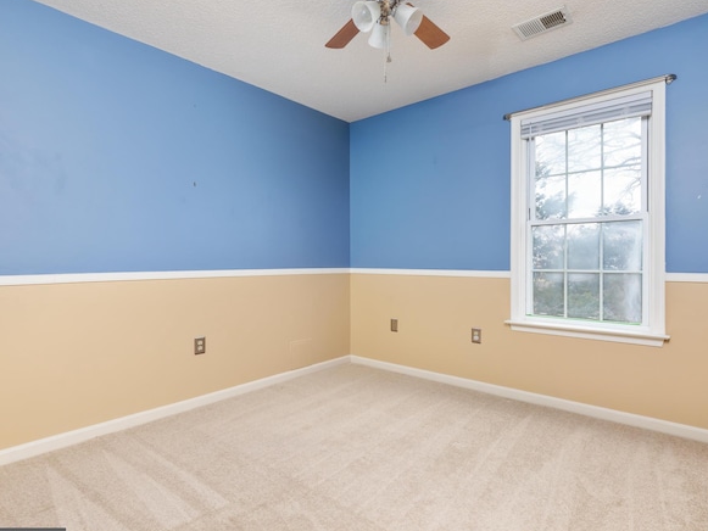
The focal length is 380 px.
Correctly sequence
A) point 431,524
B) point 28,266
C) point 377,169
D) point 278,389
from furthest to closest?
point 377,169, point 278,389, point 28,266, point 431,524

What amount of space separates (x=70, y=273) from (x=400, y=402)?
239 centimetres

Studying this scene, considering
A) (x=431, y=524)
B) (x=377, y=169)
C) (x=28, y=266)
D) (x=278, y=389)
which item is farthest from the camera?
(x=377, y=169)

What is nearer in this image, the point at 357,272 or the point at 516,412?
the point at 516,412

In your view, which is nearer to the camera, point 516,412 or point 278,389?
point 516,412

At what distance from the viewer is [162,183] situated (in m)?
2.73

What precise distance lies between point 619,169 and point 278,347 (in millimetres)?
3038

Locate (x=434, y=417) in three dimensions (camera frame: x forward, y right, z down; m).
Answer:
(2.66, 0.57, 1.07)

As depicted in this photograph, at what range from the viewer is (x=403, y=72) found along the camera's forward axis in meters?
2.99

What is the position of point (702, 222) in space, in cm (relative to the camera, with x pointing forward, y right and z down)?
(228, 213, -26)

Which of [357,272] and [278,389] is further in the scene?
[357,272]

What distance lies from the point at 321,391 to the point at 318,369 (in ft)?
1.96

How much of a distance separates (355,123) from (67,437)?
3585 mm

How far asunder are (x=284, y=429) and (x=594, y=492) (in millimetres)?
1745

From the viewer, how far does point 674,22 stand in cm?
234

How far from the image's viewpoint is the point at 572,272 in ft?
9.34

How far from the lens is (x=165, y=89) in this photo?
2.73 m

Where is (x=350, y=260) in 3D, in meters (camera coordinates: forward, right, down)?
(4.20, -0.04, -0.06)

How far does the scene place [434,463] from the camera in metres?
2.05

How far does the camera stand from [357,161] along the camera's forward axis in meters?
4.10

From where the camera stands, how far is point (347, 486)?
1.85 meters

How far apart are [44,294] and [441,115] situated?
3230 mm

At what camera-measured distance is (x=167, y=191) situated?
9.03 ft
